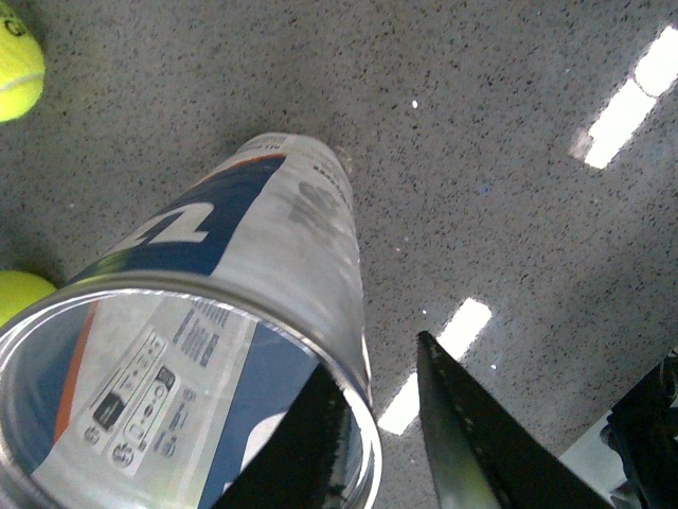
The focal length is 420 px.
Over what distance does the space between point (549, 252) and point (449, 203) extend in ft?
0.246

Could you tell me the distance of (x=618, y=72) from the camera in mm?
232

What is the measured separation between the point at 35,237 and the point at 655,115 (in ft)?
1.338

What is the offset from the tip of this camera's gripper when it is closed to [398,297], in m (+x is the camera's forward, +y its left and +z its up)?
(0.195, -0.033, -0.005)

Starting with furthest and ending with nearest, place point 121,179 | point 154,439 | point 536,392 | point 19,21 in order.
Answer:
1. point 536,392
2. point 121,179
3. point 19,21
4. point 154,439

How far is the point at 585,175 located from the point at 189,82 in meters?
0.245

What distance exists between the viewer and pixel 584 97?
9.38 inches

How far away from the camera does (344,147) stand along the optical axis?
0.259 metres

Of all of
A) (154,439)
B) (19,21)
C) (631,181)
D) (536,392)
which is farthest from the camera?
(536,392)

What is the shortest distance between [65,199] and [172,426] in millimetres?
221

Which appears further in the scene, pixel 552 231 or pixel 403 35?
pixel 552 231

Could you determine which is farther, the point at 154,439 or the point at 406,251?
the point at 406,251

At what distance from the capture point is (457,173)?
10.23 inches

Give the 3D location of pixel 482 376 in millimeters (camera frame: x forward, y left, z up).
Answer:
(317, -108, -88)

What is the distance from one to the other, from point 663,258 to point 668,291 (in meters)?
0.025

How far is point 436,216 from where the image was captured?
0.272 m

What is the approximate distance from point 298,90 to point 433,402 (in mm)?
211

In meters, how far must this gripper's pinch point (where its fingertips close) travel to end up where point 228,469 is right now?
0.069

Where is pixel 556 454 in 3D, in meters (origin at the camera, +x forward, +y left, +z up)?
(0.342, -0.178, -0.158)

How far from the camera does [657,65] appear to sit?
0.230 m

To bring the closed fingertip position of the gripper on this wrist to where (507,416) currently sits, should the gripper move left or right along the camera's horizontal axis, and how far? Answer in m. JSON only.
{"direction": "right", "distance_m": 0.020}

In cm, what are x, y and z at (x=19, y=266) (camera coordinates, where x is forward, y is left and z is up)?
(31.0, 23.6, -0.5)

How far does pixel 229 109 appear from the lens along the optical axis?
0.254 metres

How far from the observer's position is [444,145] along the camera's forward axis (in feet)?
0.834

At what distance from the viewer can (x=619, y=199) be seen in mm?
259

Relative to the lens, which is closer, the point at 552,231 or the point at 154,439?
the point at 154,439

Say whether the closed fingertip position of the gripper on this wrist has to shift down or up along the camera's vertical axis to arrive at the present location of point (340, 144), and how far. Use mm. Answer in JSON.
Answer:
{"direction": "up", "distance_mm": 92}
